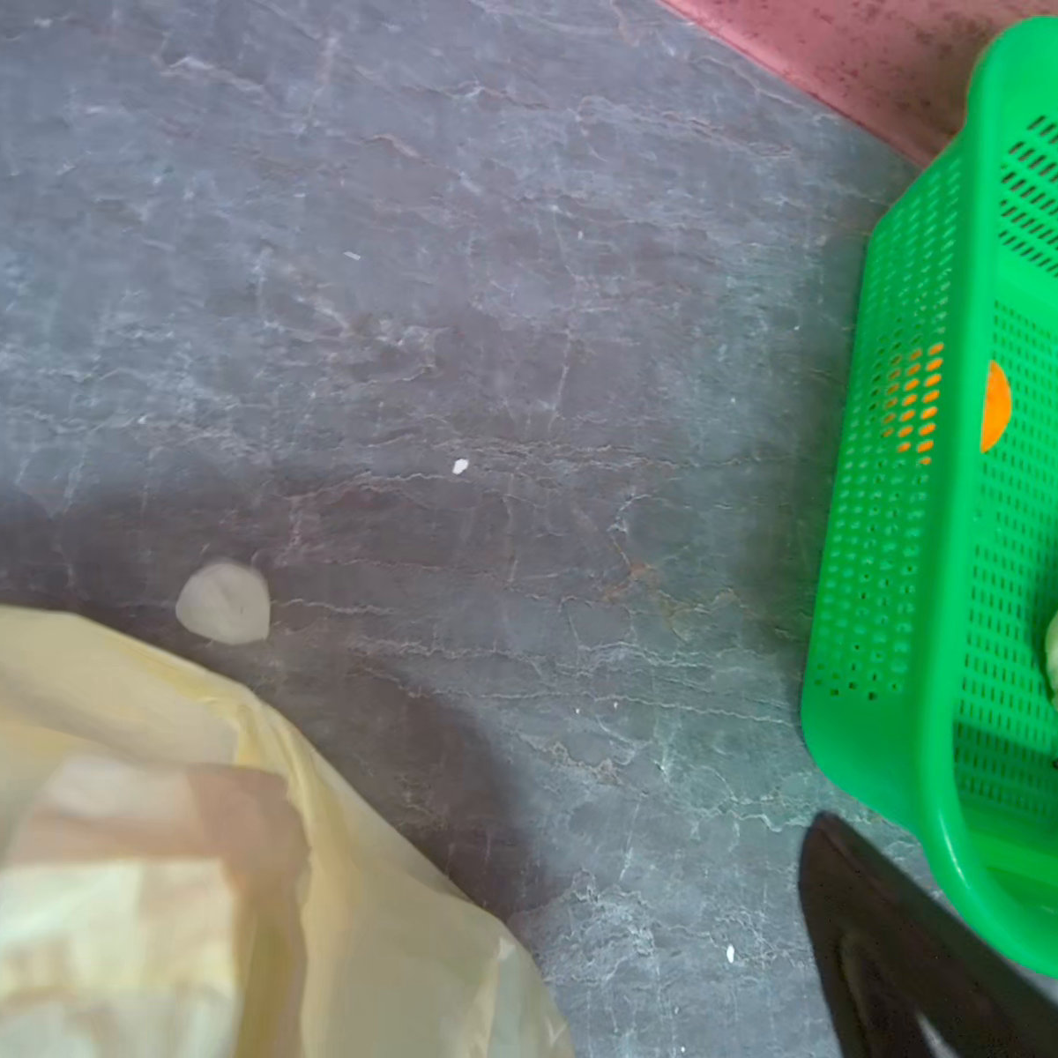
Is the width of the small pale scrap at (223, 607) smaller than 0.02m? Write 1 for yes and 0 for no.
Answer: 0
Which way does the small pale scrap at (223, 607) need to move, left or right, to be horizontally centred in the photo?
Answer: Right.
